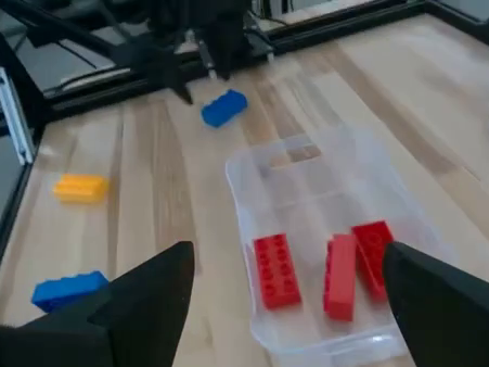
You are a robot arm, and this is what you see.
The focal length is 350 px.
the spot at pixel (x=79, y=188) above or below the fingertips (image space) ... Above.
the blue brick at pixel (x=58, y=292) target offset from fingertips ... Left: 194 mm, down: 142 mm, forward: 174 mm.
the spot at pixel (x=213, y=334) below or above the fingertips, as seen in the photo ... Below.
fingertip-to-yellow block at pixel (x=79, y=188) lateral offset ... Left: 233 mm.
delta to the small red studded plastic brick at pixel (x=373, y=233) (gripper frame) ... Right: 92 mm, down: 83 mm, forward: 180 mm.
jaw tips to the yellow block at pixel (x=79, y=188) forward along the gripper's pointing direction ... 319 mm.
